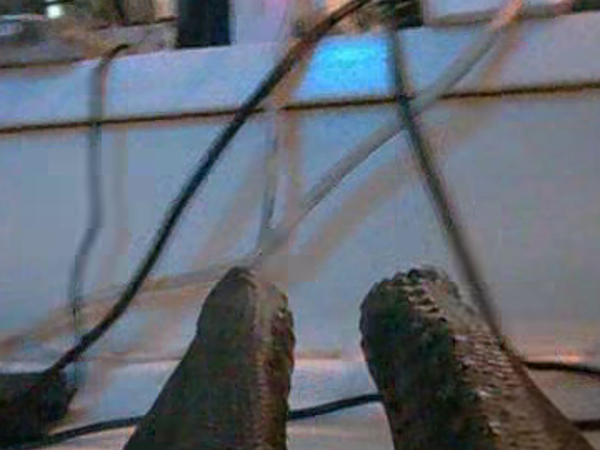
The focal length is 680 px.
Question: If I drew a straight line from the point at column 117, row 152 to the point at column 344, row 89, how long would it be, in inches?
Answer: 6.0 in

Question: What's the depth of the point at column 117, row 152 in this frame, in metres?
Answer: 0.432 m

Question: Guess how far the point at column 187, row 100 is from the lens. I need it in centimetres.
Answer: 40.8 cm

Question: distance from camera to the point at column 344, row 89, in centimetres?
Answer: 38.9 cm

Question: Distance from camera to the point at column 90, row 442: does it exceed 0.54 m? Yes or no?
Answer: no

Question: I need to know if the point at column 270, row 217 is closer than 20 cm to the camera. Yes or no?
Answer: no

